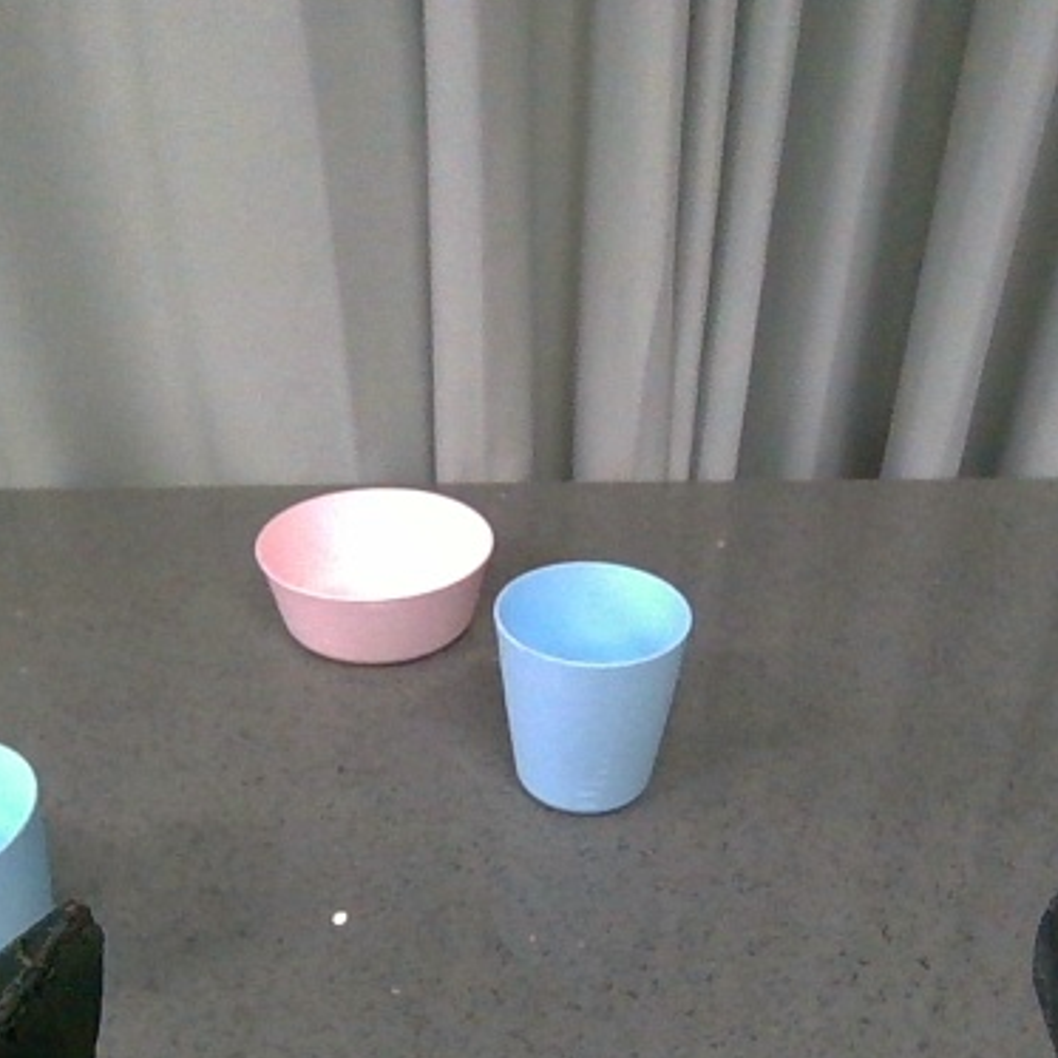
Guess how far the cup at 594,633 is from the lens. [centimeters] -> Roughly 48.4cm.
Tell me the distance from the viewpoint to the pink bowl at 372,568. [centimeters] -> The pink bowl at 372,568 sits about 63.1cm away.
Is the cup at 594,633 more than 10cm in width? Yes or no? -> no
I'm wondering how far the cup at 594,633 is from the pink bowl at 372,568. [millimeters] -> About 187mm, straight-line.
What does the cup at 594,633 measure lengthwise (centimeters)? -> It's about 10.5cm long.
